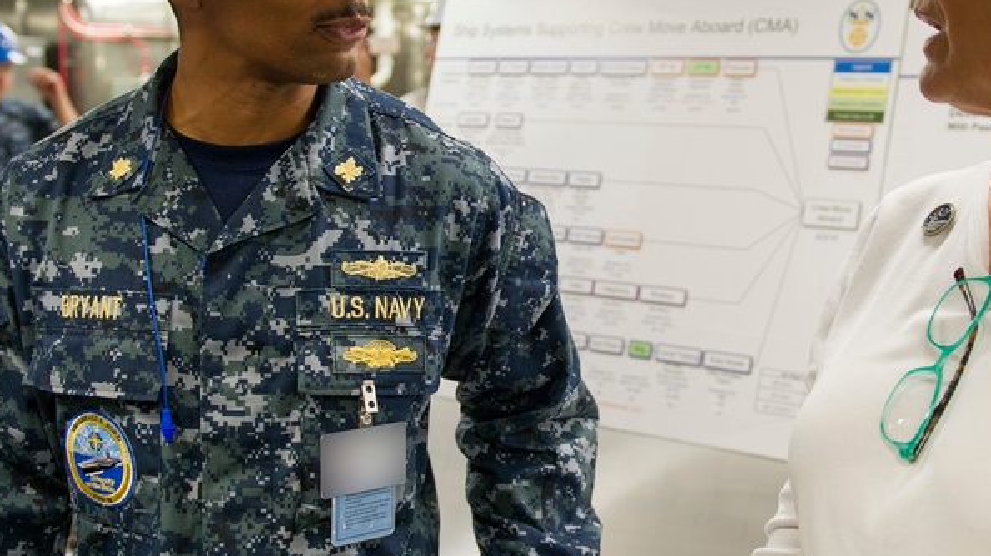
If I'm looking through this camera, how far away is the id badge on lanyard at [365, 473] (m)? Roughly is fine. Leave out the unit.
1.4
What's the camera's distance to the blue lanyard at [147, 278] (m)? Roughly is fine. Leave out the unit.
1.5
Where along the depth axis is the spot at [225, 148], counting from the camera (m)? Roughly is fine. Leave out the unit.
1.5
